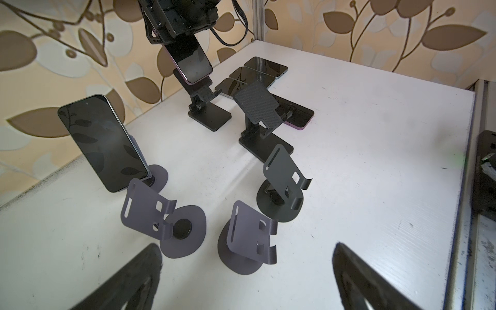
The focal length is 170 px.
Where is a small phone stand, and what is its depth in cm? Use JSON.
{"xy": [245, 251], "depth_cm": 21.5}
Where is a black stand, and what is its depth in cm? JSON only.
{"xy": [210, 115], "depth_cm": 47.4}
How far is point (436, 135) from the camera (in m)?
0.370
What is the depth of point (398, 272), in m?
0.244
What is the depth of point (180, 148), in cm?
42.4
